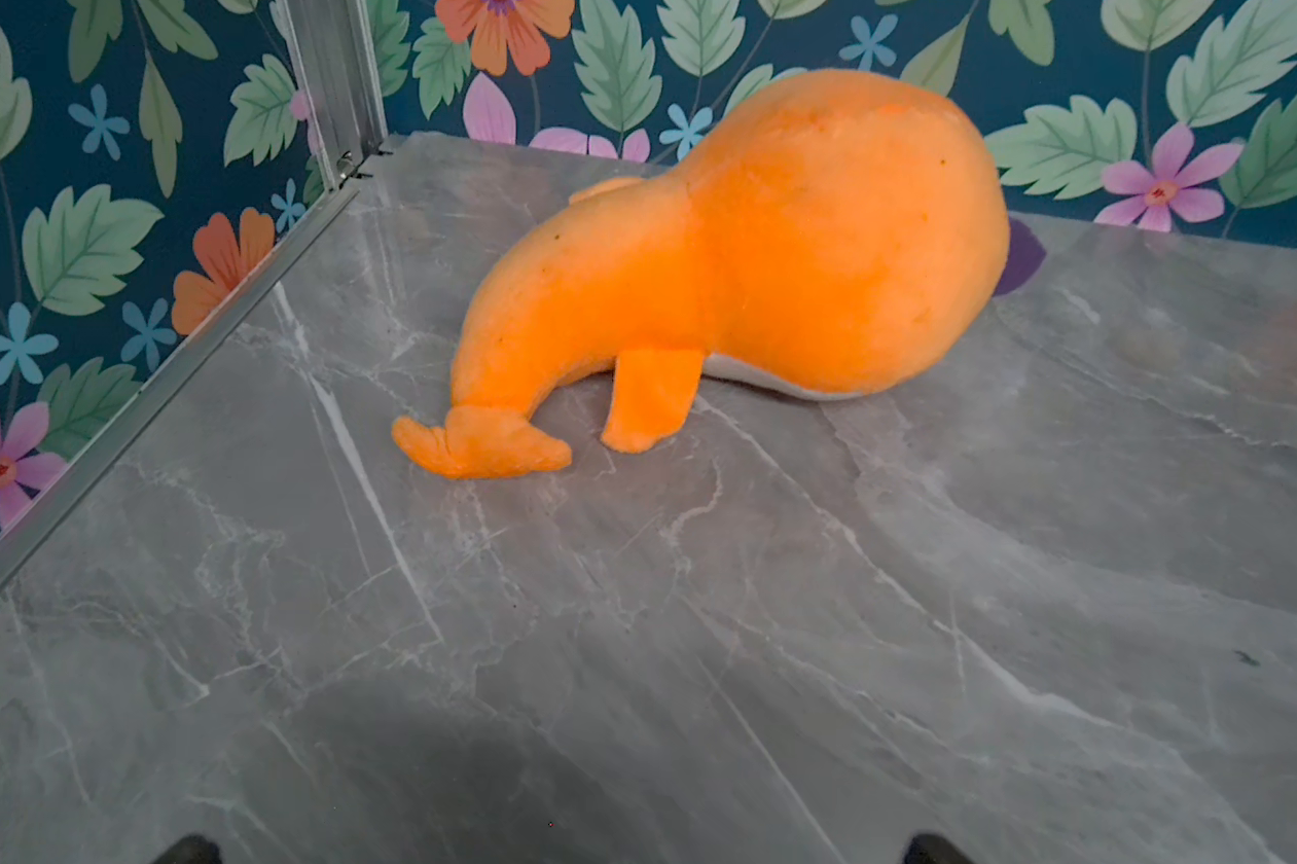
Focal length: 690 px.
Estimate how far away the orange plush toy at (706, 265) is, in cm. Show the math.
Real span ≈ 18.4 cm
Opposite edges: (464, 327), (1000, 192)
Span in pixels = √((1000 − 464)² + (327 − 192)²) = 553 px
Depth = focal length × real span ÷ span in pixels = 690 × 18.4 ÷ 553 = 23.0 cm
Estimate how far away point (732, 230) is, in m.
0.232
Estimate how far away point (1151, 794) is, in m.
0.184
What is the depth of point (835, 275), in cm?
22.2
